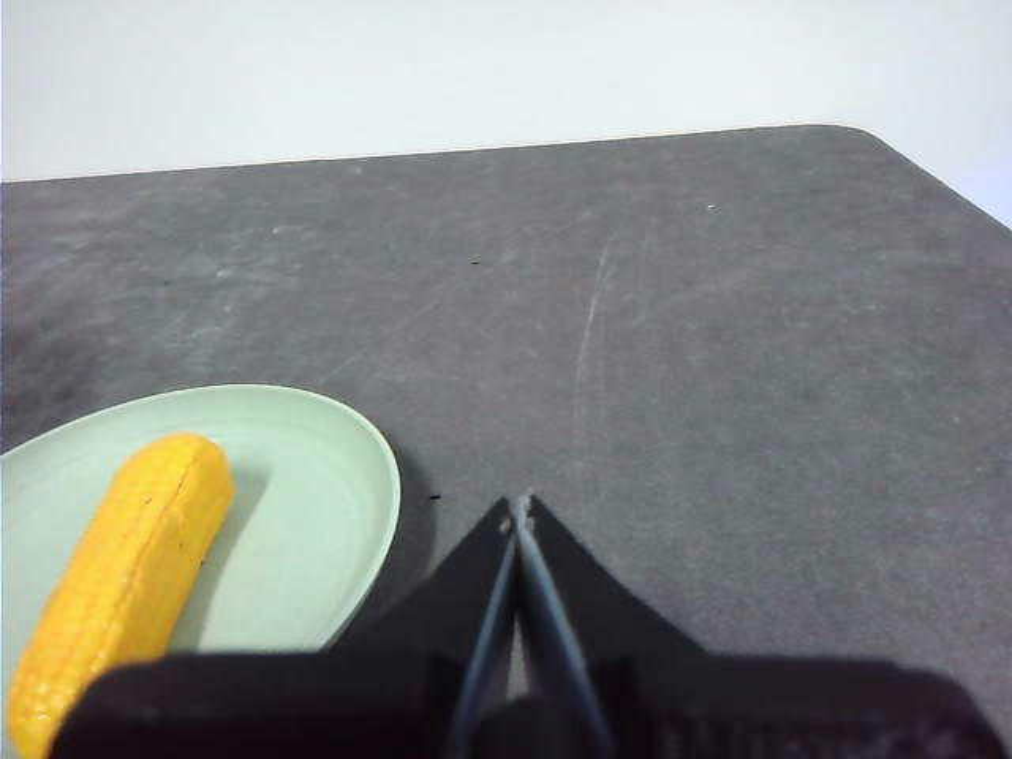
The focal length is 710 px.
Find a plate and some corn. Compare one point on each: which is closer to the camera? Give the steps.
Plate: pixel (340, 508), depth ≈ 30.3 cm
Corn: pixel (133, 570), depth ≈ 23.7 cm
Depths: 23.7 < 30.3
Answer: corn
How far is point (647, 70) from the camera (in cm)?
70.3
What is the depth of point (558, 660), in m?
0.088
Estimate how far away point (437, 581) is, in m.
0.095
